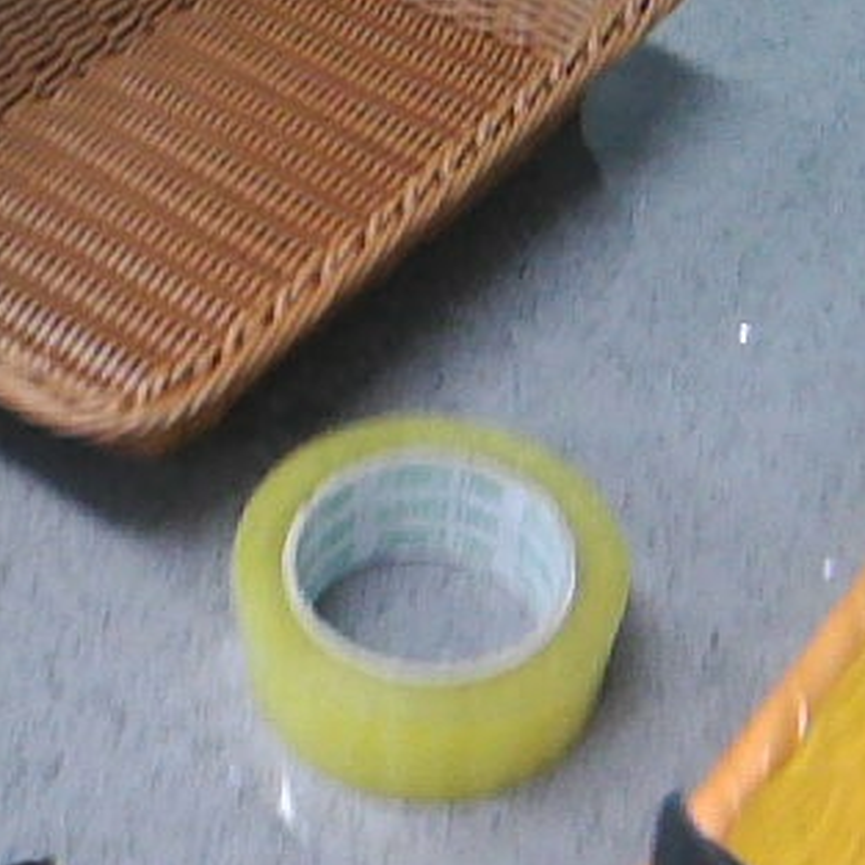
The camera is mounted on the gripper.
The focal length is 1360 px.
1. Looking at the picture, what's the actual width of the tape, in centimetres? Tell me briefly.
Maybe 10.6 cm.
2. How far away from the viewer does the tape sit, in centimetres? Tell me briefly.
Estimated at 41.3 cm.
